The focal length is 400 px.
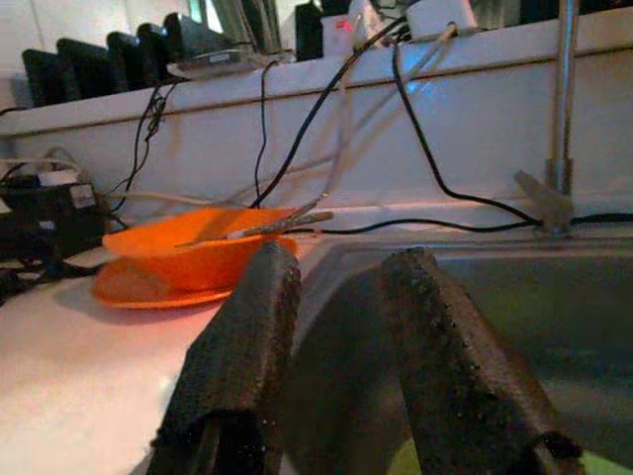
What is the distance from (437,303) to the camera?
0.244 feet

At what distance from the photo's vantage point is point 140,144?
626 millimetres

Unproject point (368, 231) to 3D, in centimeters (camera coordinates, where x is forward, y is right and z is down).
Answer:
(54.4, 7.2, -0.2)

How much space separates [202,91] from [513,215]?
0.447m

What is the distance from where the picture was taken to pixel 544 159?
1.515 ft

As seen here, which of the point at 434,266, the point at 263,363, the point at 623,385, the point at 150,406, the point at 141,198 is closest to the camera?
the point at 263,363

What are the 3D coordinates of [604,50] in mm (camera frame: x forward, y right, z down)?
(420, 307, -193)

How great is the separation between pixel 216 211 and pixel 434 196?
28.2cm

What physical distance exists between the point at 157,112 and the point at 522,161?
0.474 meters

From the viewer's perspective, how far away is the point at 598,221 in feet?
1.536

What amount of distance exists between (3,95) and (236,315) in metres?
0.898

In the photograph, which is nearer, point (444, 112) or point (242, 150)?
point (444, 112)

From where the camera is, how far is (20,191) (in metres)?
0.584

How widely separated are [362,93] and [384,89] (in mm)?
27

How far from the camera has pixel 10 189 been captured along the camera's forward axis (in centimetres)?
59.0

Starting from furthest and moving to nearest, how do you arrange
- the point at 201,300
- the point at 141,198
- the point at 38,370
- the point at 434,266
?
the point at 141,198 > the point at 201,300 > the point at 38,370 > the point at 434,266

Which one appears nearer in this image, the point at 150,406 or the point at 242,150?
the point at 150,406

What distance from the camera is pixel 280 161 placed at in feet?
1.811

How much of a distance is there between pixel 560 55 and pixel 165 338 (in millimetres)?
459

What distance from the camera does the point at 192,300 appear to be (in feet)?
1.122

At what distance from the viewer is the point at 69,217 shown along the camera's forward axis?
23.60 inches

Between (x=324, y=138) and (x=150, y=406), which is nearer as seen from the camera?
(x=150, y=406)

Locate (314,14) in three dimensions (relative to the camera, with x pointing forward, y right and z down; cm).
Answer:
(55.4, -0.3, -30.5)
